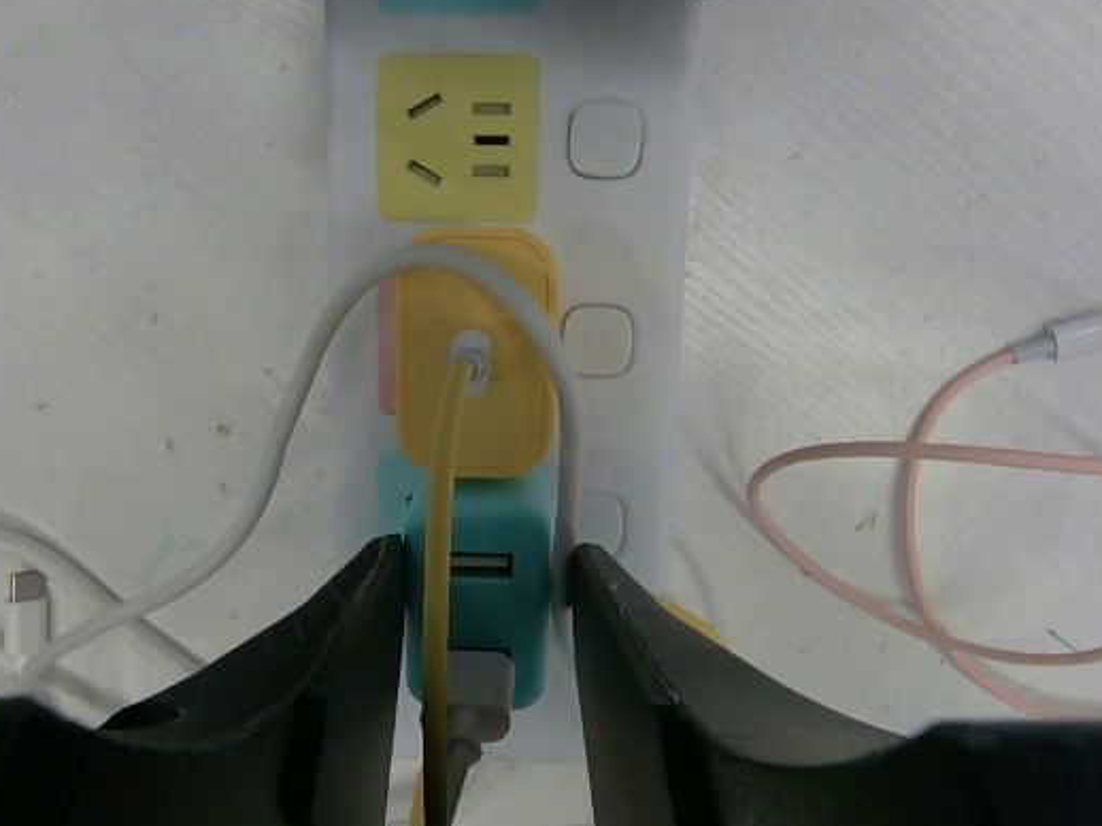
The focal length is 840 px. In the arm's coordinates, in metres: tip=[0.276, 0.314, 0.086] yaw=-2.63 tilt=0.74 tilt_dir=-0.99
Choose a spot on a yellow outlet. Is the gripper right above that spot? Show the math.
Yellow outlet: at (454, 113)
Spot straight below the gripper: (490, 563)
Gap right in the image: about -0.010 m
Gap up in the image: about 0.086 m
Image right, in the arm's axes = (cos(yaw), sin(yaw)) = (cos(-2.63), sin(-2.63)) = (-0.872, -0.490)
Image up, in the arm's axes = (-sin(yaw), cos(yaw)) = (0.490, -0.872)
Move = gap right * image right + gap up * image up = -0.010 * (-0.872, -0.490) + 0.086 * (0.490, -0.872) = (0.051, -0.070) m
Target = tip + move = (0.276, 0.314) + (0.051, -0.070) = (0.327, 0.244) m
Distance to move = sqrt(0.051^2 + (-0.070)^2) = 0.087 m
Lined up (within 0.02 m)? 0.087 >= 0.02, so no
